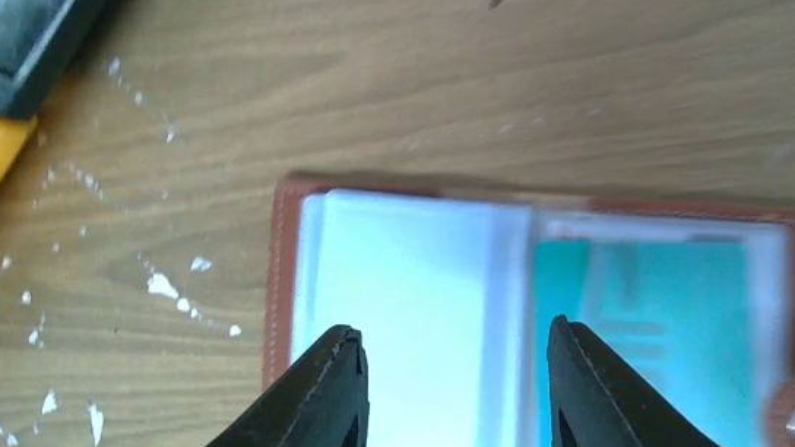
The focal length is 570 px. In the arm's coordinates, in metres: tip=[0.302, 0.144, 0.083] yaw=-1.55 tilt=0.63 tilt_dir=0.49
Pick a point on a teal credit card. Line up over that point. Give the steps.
Teal credit card: at (665, 303)
Going straight down, the gripper lands at: (532, 301)
Gap right in the image ≈ 0.034 m
Gap up in the image ≈ 0.001 m
Image right, in the arm's axes = (cos(yaw), sin(yaw)) = (cos(-1.55), sin(-1.55)) = (0.021, -1.000)
Image up, in the arm's axes = (-sin(yaw), cos(yaw)) = (1.000, 0.021)
Move = gap right × image right + gap up × image up = 0.034 × (0.021, -1.000) + 0.001 × (1.000, 0.021) = (0.002, -0.034) m
Goal = tip + move = (0.302, 0.144) + (0.002, -0.034) = (0.304, 0.110) m
Distance to move = √(0.002² + (-0.034)²) = 0.034 m
Lined up already (within 0.02 m)? 0.034 ≥ 0.02, so no
